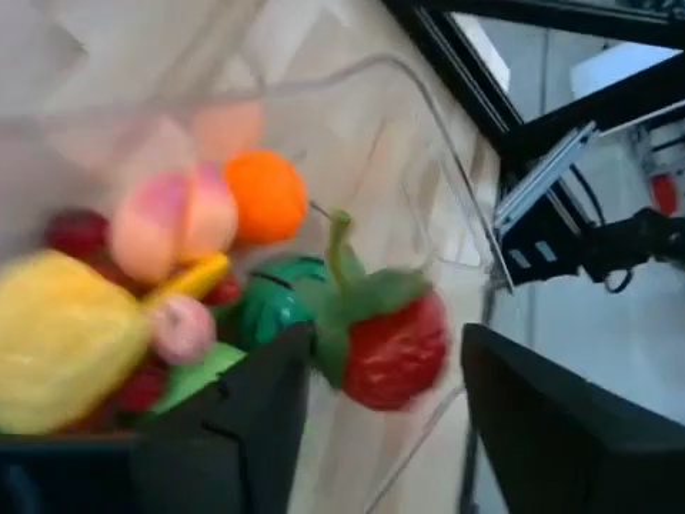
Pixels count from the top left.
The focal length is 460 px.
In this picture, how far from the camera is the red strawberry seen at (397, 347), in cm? 10.1 cm
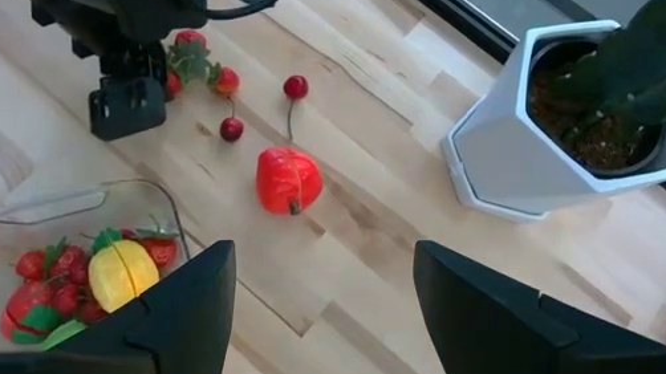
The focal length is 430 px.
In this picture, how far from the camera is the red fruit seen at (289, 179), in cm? 36.6 cm
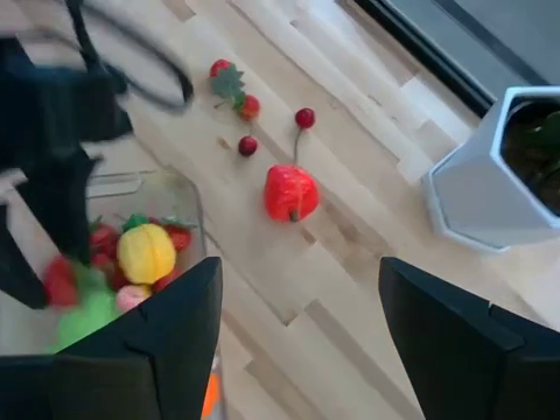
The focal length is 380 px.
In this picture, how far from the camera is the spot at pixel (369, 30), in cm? 51.2 cm
